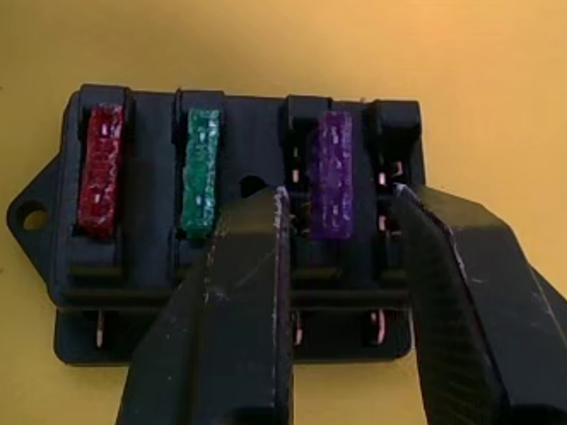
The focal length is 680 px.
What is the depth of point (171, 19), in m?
0.14
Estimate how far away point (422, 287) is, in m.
0.09
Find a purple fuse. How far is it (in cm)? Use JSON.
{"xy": [332, 174], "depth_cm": 11.7}
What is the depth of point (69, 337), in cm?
11.7
